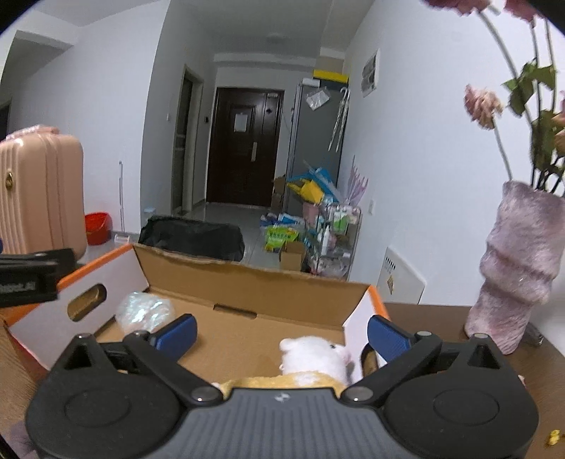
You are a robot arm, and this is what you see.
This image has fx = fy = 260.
(1) How far off is the spot at pixel (206, 378) from whoever took this picture in centimeters? Say it as you would aloud.
Solution: Twenty-three centimetres
(2) Checking: how far is the spot at pixel (274, 117) from the spot at pixel (461, 244) in centimeters? Say it as you would aloud.
Solution: Four hundred eighteen centimetres
(3) From this vantage point, how far off is the spot at pixel (461, 244) in centimeters? Say it as you would aloud.
Solution: Seventy-one centimetres
(4) What depth would a depth sensor at the camera report for the spot at pixel (274, 117) in centimeters? Say it as you would aloud.
Solution: Four hundred nine centimetres
(5) At what distance from the camera does the spot at pixel (390, 167) appear in centimeters? Say it as you would aloud.
Solution: One hundred thirty-four centimetres
